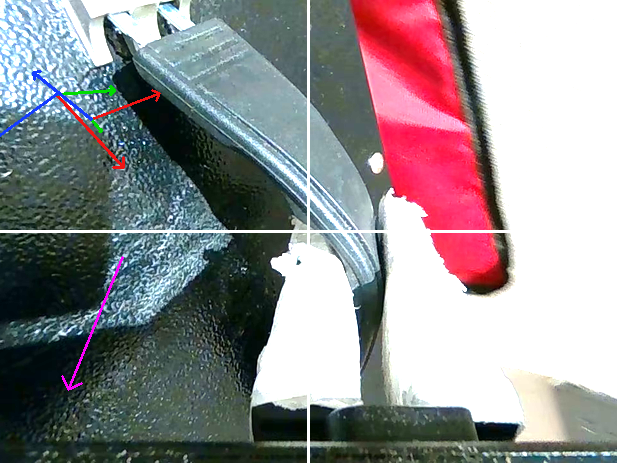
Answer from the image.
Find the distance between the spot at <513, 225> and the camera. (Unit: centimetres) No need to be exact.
27
